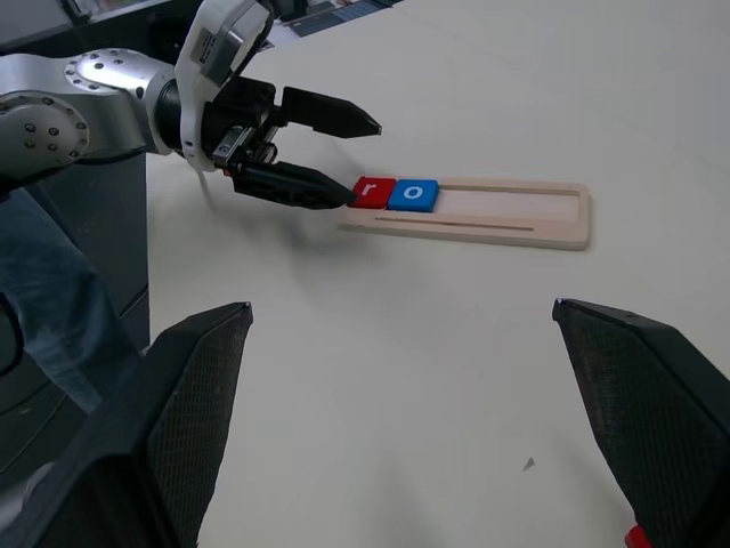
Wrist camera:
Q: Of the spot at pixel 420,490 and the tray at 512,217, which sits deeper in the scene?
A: The tray at 512,217.
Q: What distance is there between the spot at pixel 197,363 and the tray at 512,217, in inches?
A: 9.9 inches.
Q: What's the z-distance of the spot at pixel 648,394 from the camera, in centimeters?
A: 7.0 centimeters.
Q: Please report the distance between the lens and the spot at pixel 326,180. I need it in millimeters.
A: 269 millimeters.
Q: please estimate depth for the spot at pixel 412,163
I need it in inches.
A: 14.1 inches.
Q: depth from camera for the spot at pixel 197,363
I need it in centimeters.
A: 7.1 centimeters.
